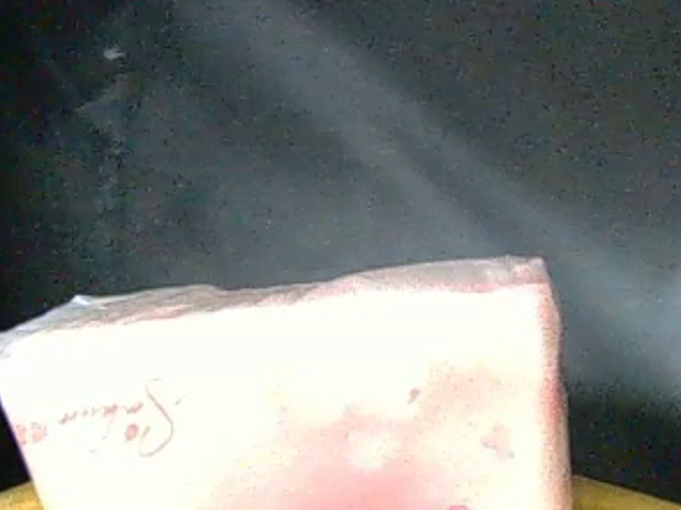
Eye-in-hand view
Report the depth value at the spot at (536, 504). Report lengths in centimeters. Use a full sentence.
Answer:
In camera coordinates, the spot at (536, 504) has a depth of 7.5 cm.
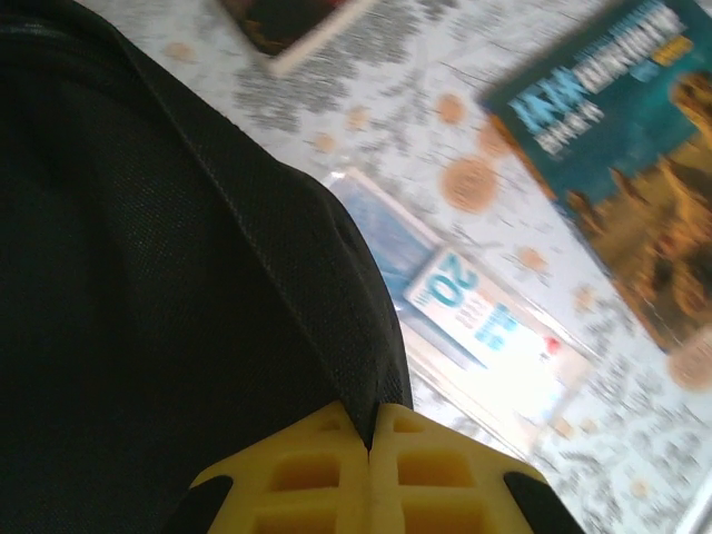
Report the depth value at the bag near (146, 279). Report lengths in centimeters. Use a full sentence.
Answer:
In camera coordinates, the bag near (146, 279) has a depth of 16.0 cm.
